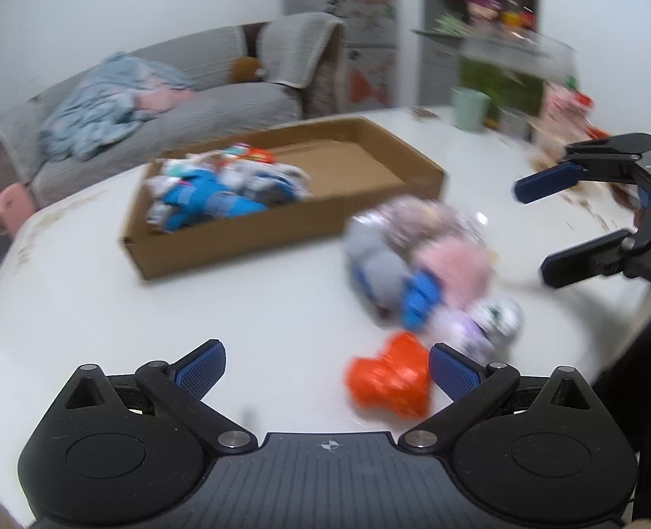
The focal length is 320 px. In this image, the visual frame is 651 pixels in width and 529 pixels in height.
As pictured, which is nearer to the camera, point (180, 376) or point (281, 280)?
point (180, 376)

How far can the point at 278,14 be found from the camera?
4.563 feet

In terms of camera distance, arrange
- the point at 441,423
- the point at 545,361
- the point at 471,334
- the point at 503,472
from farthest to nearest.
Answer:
the point at 545,361, the point at 471,334, the point at 441,423, the point at 503,472

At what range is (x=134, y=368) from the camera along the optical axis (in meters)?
0.195

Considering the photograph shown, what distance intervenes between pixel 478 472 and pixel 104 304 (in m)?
0.308

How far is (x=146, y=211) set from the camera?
11.27 inches

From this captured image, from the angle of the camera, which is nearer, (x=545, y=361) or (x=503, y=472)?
(x=503, y=472)

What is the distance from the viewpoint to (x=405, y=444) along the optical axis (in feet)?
0.186

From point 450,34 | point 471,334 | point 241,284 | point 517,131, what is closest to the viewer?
point 471,334

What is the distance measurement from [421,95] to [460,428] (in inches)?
68.39

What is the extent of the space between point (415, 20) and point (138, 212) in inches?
65.70

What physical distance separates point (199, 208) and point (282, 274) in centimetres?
9.7

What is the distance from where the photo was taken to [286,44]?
1.064m

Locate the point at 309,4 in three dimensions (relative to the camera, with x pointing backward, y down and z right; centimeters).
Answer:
(-117.9, -128.3, -8.5)

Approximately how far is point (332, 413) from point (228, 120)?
45.71 inches

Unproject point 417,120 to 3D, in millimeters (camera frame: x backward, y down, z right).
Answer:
(-593, -299, 188)

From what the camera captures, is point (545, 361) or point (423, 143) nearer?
point (545, 361)

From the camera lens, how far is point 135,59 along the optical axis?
109.4 centimetres

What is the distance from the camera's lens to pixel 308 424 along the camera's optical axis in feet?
0.551

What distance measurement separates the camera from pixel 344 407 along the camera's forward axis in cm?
17.5

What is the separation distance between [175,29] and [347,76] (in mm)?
961

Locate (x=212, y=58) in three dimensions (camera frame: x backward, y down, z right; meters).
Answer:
(-1.304, -1.057, -0.581)

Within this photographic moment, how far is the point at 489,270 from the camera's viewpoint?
0.201 metres
